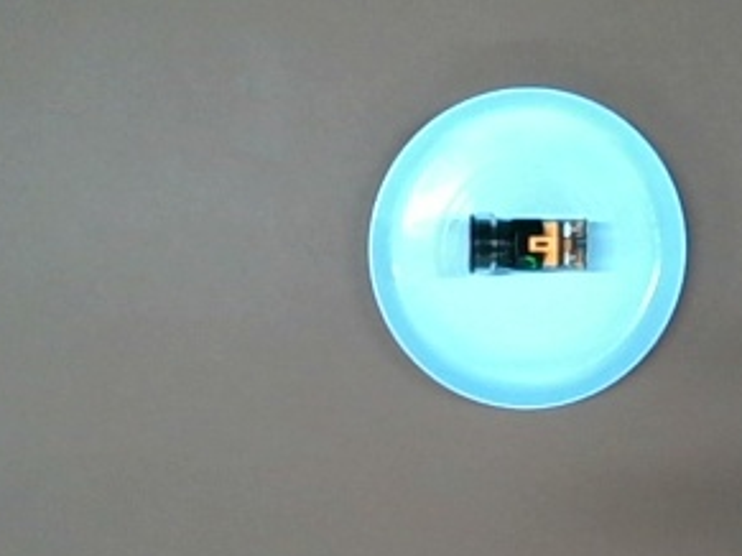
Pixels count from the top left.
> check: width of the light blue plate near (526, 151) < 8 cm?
nope
